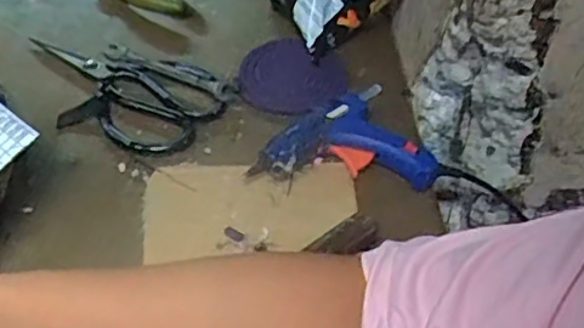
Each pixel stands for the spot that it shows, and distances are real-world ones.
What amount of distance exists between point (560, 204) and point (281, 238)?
0.830 feet

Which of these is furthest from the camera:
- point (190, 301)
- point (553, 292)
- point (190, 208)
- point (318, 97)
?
point (318, 97)

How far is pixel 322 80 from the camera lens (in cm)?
58.5

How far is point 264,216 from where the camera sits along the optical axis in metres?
0.502

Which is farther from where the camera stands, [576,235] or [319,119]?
[319,119]

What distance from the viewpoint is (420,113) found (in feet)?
1.987

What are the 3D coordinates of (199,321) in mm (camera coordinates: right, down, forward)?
(-50, 86, 371)

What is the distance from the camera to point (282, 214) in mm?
510

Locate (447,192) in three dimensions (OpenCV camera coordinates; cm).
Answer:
(14.1, 2.6, 61.7)

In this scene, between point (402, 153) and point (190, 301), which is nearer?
point (190, 301)

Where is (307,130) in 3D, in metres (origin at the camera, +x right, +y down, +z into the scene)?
(0.012, -0.026, 0.529)

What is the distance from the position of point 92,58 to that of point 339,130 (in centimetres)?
22.9

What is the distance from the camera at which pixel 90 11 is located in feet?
2.125

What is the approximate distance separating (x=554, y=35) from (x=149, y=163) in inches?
12.08

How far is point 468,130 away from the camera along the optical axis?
0.569 metres

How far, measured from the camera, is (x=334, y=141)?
0.533 m

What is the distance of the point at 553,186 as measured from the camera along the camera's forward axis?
0.556 m

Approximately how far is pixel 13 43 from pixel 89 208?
0.206m

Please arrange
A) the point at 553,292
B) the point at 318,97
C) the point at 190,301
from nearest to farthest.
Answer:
the point at 553,292 < the point at 190,301 < the point at 318,97

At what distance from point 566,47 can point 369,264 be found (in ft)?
0.649

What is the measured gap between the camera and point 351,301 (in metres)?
0.379

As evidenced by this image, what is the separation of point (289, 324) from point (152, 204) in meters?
0.177
